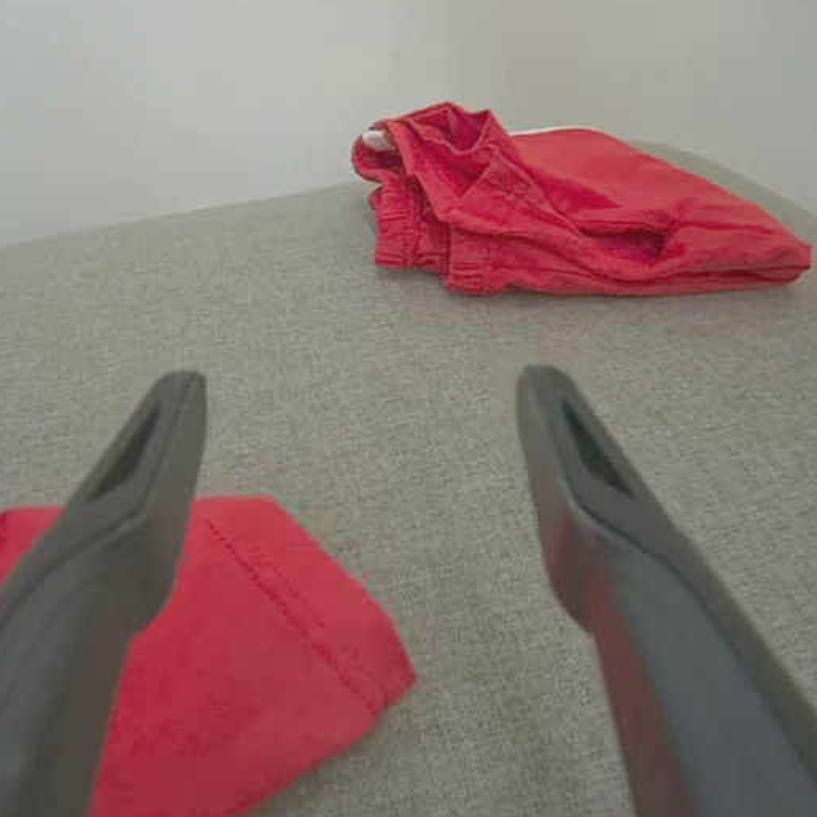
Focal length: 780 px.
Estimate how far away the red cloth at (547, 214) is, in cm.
31.6
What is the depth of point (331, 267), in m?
0.355
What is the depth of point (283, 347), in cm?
30.0
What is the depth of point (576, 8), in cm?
59.6
